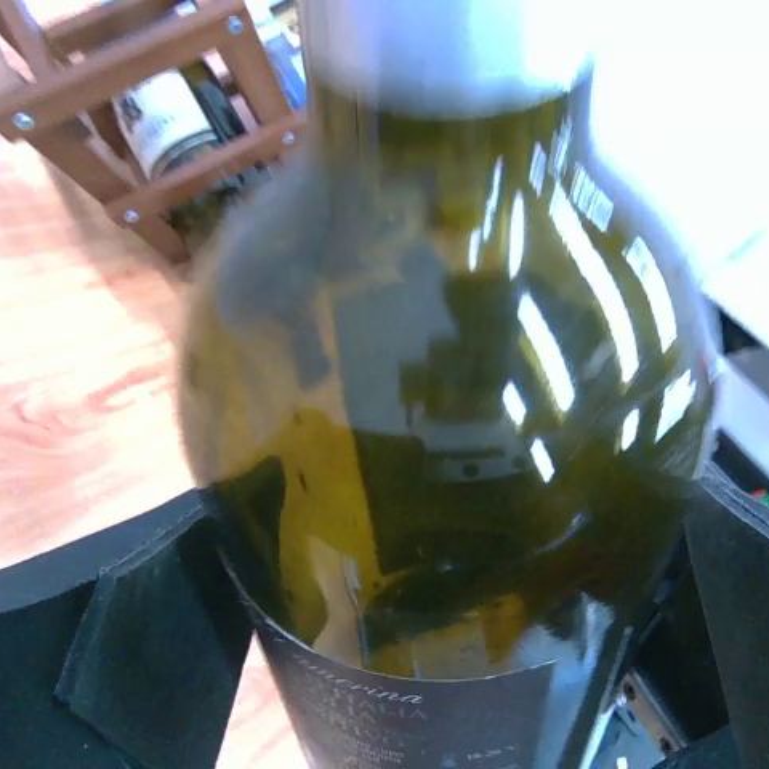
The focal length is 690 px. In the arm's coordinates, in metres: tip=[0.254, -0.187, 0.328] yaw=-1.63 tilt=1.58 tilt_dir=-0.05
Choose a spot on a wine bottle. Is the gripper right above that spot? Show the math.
Wine bottle: at (450, 385)
Spot straight below the gripper: (96, 749)
Error right in the image ≈ -0.044 m, after correcting for the viewing angle (in raw pixels, the point is right of the landing spot)
Error up in the image ≈ -0.034 m, after correcting for the viewing angle (in raw pixels, the point is above the landing spot)
Image right, in the arm's axes = (cos(yaw), sin(yaw)) = (cos(-1.63), sin(-1.63)) = (-0.059, -0.998)
Image up, in the arm's axes = (-sin(yaw), cos(yaw)) = (0.998, -0.059)
Move = error right * image right + error up * image up = -0.044 * (-0.059, -0.998) + (-0.034) * (0.998, -0.059) = (-0.031, 0.046) m
Target = tip + move = (0.254, -0.187) + (-0.031, 0.046) = (0.223, -0.141) m
Length of the move = sqrt((-0.031)^2 + 0.046^2) = 0.055 m
Lined up (within 0.02 m)? 0.055 >= 0.02, so no
